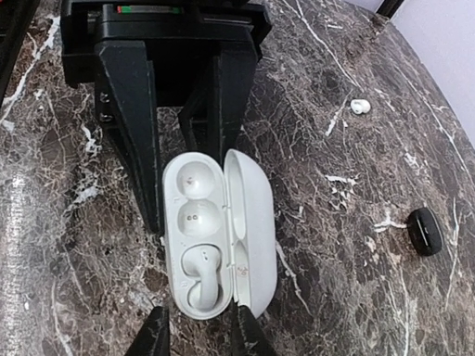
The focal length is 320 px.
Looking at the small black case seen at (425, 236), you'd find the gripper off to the left in this shot.
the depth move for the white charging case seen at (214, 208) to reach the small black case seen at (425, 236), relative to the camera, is farther
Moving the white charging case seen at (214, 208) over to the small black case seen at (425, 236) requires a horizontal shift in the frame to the right.
